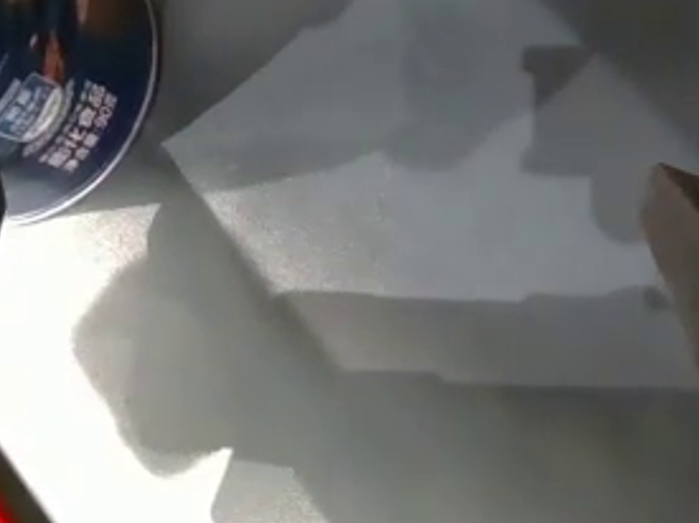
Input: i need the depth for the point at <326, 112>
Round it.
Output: It's roughly 18 cm from the lens.
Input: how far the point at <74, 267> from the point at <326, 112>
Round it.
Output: Looks like 6 cm.
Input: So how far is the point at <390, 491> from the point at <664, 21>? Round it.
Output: Roughly 11 cm in a straight line.
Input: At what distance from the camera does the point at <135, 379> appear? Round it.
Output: Close to 17 cm.
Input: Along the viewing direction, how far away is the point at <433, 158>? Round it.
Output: Close to 17 cm.
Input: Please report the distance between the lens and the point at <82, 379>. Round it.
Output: Maybe 17 cm.
